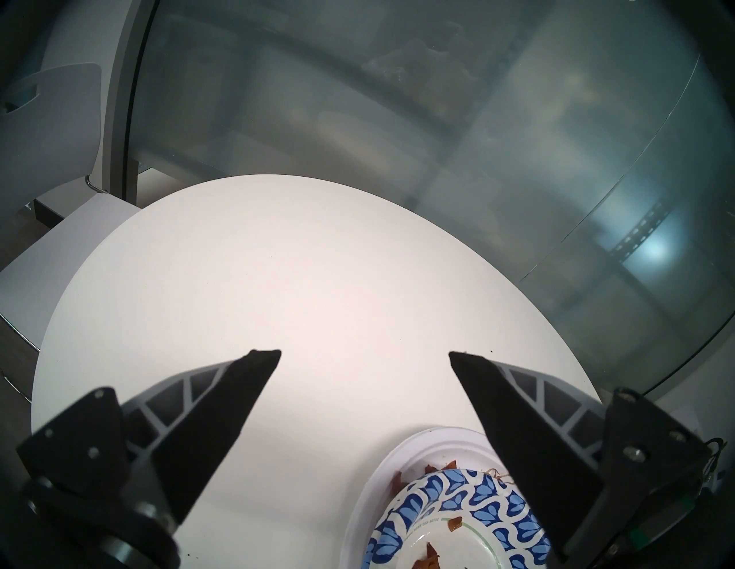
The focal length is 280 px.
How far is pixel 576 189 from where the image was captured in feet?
2.344

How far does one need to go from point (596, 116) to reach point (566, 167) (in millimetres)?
158

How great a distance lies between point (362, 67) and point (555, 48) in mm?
467

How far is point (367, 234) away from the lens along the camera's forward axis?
1.716 ft

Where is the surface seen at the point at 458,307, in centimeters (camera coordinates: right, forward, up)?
(16.3, 48.6, -4.4)

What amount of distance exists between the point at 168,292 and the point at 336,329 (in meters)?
0.182

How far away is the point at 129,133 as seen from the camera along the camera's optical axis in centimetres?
72.1

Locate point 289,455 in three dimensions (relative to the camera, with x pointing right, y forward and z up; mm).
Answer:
(-60, 209, -138)

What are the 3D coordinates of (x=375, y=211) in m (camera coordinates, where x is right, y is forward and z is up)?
(0.023, 0.618, 0.159)

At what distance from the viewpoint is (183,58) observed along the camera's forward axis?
1.951 ft

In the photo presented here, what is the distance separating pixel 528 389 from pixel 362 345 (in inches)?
10.28

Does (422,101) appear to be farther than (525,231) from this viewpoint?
No

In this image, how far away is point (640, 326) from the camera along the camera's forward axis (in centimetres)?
100.4

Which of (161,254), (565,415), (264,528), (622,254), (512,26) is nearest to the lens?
(565,415)

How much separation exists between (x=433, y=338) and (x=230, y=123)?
0.777 meters

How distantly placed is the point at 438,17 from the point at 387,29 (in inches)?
4.76

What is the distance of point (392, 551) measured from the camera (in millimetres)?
136

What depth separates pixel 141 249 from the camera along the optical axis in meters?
0.276

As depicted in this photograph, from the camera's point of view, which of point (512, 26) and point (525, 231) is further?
point (525, 231)

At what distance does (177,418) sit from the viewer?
0.062 metres

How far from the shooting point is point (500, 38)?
0.534m

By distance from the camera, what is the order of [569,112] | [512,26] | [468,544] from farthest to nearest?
[569,112]
[512,26]
[468,544]

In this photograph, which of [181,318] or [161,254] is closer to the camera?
[181,318]
